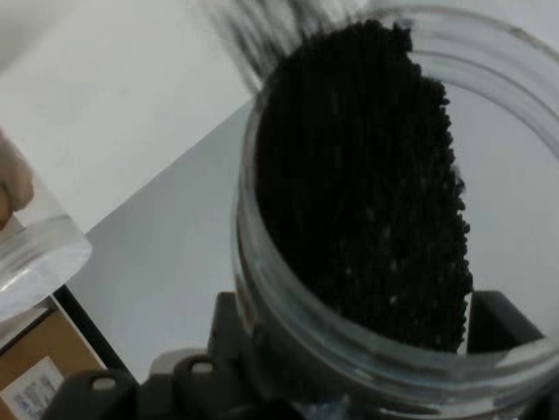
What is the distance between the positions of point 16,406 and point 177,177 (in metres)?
0.47

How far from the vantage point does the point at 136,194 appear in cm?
115.9

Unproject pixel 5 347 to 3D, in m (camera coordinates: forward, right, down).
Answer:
(1.284, -0.443, 0.223)

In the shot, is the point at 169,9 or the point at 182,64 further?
the point at 182,64

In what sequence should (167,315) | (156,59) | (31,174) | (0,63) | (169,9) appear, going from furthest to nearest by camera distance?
1. (167,315)
2. (156,59)
3. (169,9)
4. (0,63)
5. (31,174)

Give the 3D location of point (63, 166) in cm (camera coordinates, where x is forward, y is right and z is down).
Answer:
(61.1, -16.6, -3.3)

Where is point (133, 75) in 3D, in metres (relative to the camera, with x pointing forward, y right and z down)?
(0.560, -0.102, -0.094)

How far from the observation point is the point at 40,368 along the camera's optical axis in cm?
127.1

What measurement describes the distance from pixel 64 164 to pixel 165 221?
0.54 metres

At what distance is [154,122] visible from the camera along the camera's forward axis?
66.5 cm

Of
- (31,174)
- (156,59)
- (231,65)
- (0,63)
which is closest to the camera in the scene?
(31,174)

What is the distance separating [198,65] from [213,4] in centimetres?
8.2

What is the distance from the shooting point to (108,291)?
1.16 meters

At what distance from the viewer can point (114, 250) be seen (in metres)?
1.16

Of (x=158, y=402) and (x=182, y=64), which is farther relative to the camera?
(x=182, y=64)

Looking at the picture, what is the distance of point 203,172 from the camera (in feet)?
3.74

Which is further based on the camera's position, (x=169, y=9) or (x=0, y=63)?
(x=169, y=9)

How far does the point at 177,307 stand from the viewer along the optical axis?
113.6cm

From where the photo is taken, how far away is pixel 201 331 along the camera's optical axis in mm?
1125

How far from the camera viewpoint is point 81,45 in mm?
479

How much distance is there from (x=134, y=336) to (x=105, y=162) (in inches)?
21.38

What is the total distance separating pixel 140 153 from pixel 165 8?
0.21 m

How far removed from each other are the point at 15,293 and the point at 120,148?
30.4 centimetres
